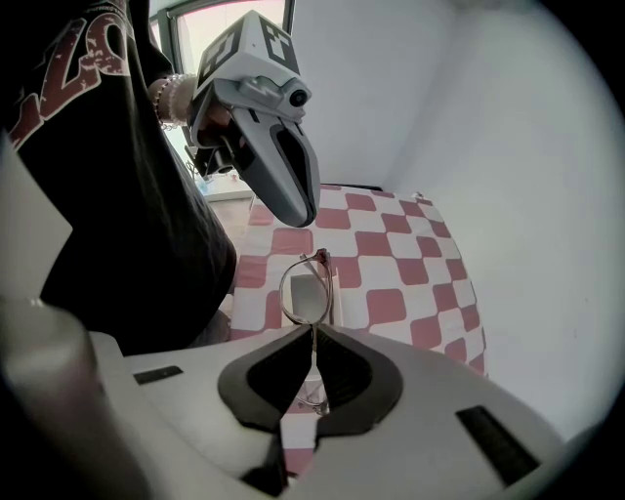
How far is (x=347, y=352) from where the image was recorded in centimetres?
6.7

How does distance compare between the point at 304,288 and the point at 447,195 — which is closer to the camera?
the point at 304,288

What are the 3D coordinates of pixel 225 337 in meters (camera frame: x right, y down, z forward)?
(-0.156, 0.150, 0.211)

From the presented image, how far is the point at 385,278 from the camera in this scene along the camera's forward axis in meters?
0.28

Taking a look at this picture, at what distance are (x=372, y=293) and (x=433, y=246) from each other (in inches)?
9.84

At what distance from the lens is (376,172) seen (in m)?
1.32

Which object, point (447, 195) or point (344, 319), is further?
point (447, 195)

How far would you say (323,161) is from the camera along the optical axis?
119.0 cm

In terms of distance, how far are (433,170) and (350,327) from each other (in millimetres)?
1254

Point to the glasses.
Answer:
(305, 291)

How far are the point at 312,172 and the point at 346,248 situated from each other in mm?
203

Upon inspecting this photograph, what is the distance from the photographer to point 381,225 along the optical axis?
35.5 centimetres

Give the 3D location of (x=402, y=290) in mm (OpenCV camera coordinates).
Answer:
(183, 83, 275)

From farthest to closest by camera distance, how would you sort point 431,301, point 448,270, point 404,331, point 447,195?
point 447,195, point 448,270, point 431,301, point 404,331

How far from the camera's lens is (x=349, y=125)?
912mm

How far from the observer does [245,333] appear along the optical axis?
0.691ft

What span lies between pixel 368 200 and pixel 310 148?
307 millimetres

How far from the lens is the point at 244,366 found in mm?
47
